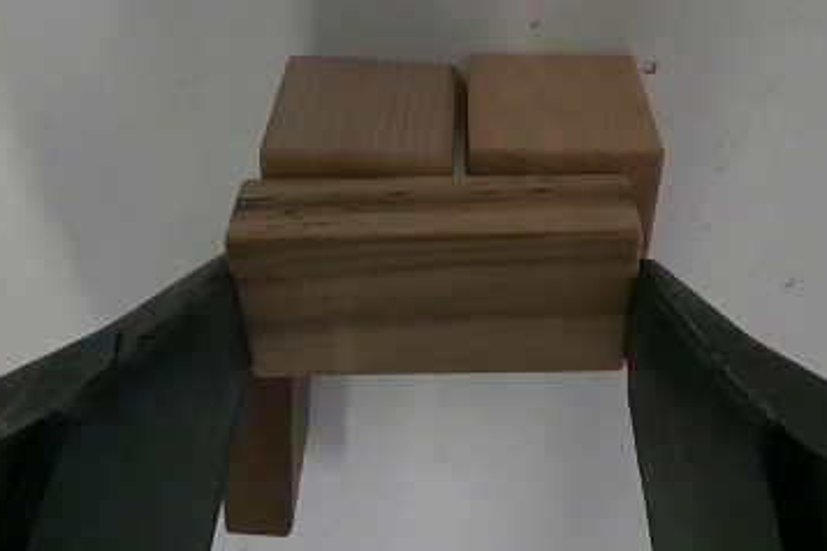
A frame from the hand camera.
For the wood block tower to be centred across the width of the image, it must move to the left.
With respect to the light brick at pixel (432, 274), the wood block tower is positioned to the right in the frame.
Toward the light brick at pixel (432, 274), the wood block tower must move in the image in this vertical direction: down.
